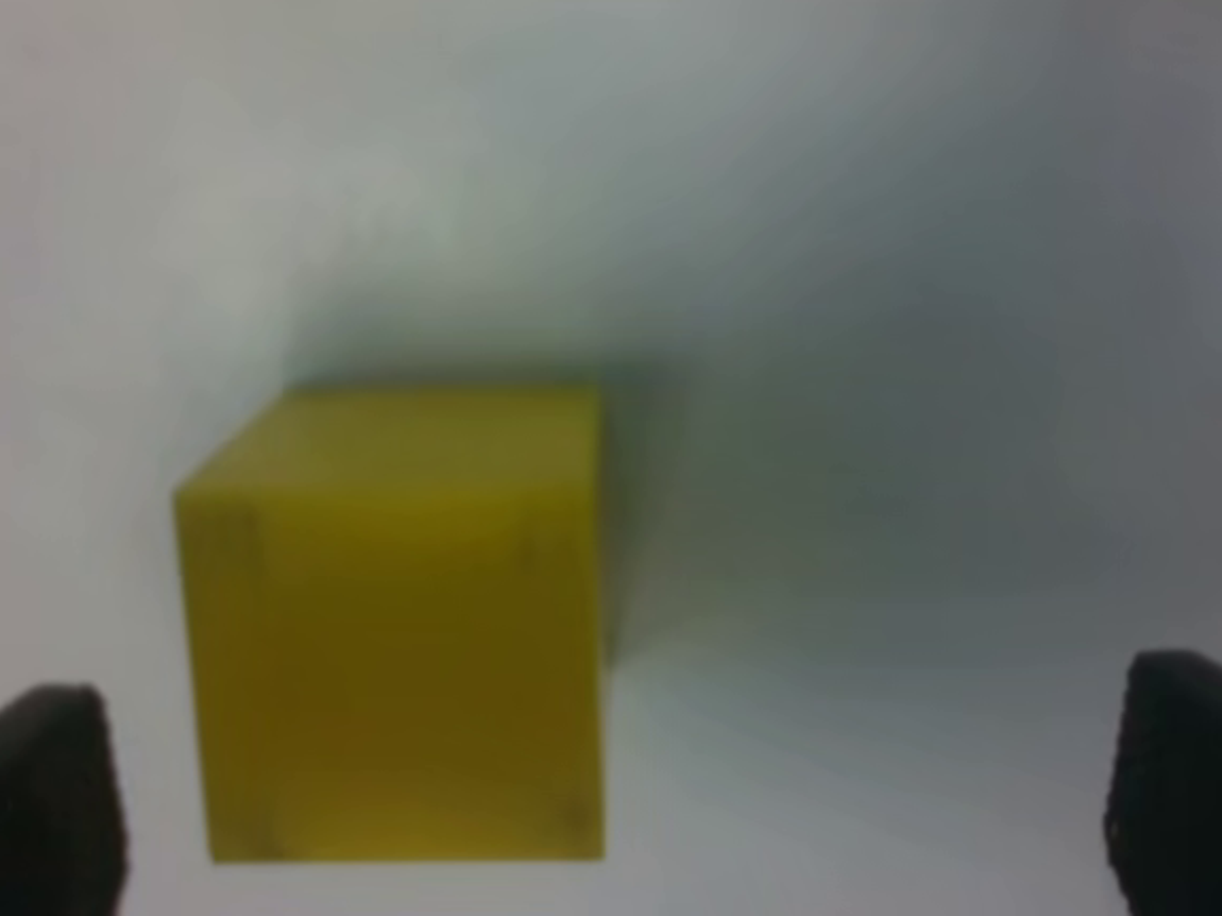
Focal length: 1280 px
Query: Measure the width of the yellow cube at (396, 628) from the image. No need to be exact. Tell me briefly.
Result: 0.04 m, roughly.
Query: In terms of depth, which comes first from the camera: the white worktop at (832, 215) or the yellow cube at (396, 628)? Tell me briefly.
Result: Closer: the yellow cube
